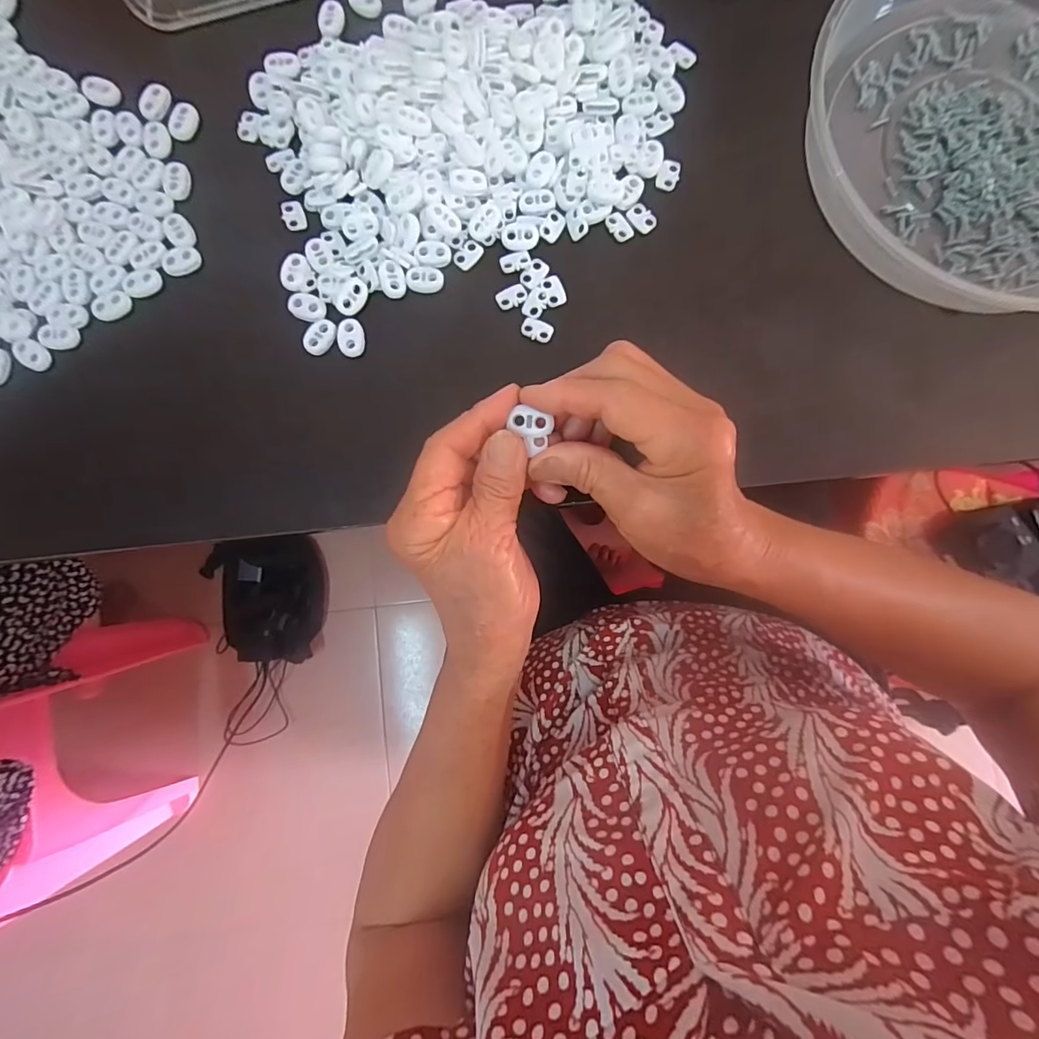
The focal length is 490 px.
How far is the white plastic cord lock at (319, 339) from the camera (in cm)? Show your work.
Edges: (319, 320), (319, 356)
Real size ~ 2.1 cm
Size in pixels = 356 - 320 = 36 px
Distance = focal length * real size / size in pixels = 490 * 2.1 / 36 = 28.6 cm
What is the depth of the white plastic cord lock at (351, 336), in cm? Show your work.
Edges: (351, 318), (351, 358)
Real size ~ 2.4 cm
Size in pixels = 358 - 318 = 40 px
Distance = focal length * real size / size in pixels = 490 * 2.4 / 40 = 29.4 cm
